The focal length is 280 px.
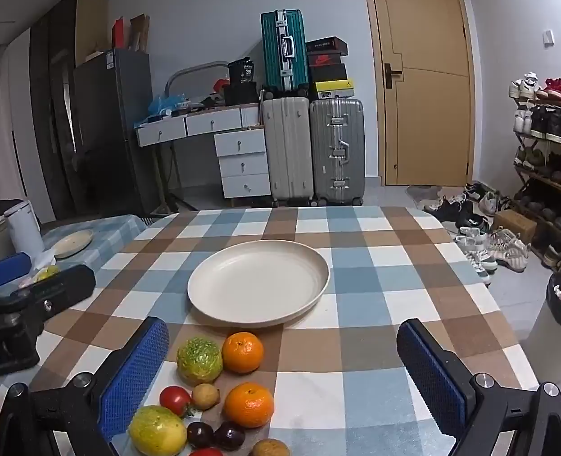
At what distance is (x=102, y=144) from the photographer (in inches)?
72.73

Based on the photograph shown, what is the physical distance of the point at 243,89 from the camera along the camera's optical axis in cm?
172.6

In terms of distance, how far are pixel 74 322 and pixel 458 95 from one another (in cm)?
290.2

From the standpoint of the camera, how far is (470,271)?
0.369 m

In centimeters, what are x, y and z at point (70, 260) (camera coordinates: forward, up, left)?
(72.0, -9.6, 70.0)

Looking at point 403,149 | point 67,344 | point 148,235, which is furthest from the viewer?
point 403,149

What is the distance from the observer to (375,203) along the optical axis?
1.991 m

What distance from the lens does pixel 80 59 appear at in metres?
1.590

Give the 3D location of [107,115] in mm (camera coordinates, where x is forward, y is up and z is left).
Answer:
(1738, 907, 1354)

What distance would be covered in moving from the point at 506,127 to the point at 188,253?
251.7 centimetres

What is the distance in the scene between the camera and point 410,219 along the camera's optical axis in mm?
564

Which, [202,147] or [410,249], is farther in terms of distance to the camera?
[202,147]

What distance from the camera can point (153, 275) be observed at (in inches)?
17.62

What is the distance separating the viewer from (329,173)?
1.840 meters

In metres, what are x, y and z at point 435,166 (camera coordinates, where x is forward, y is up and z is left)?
(2.279, 0.597, -1.460)

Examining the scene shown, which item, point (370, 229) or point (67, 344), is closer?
point (67, 344)

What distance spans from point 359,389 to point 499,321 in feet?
0.720

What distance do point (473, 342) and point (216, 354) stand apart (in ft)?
0.949

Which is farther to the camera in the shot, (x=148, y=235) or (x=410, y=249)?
(x=148, y=235)

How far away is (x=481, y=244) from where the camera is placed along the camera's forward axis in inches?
42.36

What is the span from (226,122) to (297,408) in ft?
6.070

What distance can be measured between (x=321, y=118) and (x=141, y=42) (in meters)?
1.820

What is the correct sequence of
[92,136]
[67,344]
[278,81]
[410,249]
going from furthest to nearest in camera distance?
[92,136] → [278,81] → [410,249] → [67,344]
